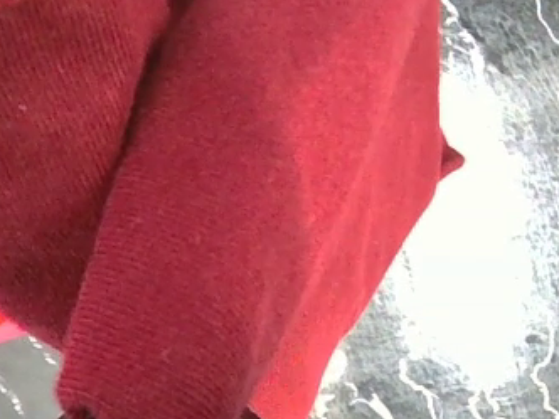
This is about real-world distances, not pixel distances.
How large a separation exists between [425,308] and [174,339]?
0.919 feet

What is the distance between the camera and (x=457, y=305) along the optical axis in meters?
0.345

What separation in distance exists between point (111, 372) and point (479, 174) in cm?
27.9

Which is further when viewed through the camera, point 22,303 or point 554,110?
point 554,110

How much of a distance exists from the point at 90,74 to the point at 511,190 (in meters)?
0.279

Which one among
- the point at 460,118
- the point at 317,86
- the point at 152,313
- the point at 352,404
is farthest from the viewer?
the point at 352,404

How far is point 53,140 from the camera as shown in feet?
0.290

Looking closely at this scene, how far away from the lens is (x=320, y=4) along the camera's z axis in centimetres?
10.7

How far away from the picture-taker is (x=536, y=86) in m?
0.321

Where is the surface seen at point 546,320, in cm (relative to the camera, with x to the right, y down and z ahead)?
(13.3, 5.7, 34.9)

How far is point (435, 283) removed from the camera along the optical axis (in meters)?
0.342

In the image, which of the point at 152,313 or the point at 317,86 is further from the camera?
the point at 317,86

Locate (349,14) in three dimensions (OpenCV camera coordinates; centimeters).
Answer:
(1.1, -3.1, 11.0)

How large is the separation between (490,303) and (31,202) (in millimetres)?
295

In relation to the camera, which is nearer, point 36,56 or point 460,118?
point 36,56

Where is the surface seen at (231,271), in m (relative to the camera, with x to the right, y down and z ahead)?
(-0.006, 0.008, 0.087)

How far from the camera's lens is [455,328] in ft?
1.143

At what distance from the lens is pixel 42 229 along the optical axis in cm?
9.3

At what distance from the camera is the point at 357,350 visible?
349 mm

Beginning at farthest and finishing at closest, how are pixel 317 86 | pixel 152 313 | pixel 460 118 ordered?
pixel 460 118
pixel 317 86
pixel 152 313

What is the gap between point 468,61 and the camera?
31.8cm

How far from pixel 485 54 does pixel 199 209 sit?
0.851 feet

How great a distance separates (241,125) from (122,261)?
0.026 meters
